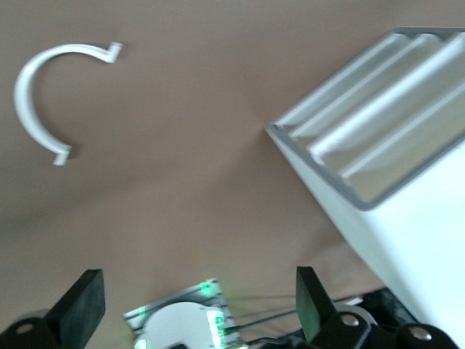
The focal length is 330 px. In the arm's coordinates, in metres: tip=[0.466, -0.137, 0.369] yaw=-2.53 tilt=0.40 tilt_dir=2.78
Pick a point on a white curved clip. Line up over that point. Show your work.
White curved clip: pixel (24, 109)
Where the gripper would land: (158, 97)
Error right in the image ~ -0.181 m
Error up in the image ~ 0.003 m
Image right, in the arm's axes = (cos(yaw), sin(yaw)) = (cos(-2.53), sin(-2.53)) = (-0.819, -0.574)
Image up, in the arm's axes = (-sin(yaw), cos(yaw)) = (0.574, -0.819)
Move = error right * image right + error up * image up = -0.181 * (-0.819, -0.574) + 0.003 * (0.574, -0.819) = (0.150, 0.101) m
New position = tip + move = (0.466, -0.137) + (0.150, 0.101) = (0.616, -0.036) m
Distance to move = sqrt(0.150**2 + 0.101**2) = 0.181 m
Lined up to begin with (within 0.02 m)? 0.181 >= 0.02, so no
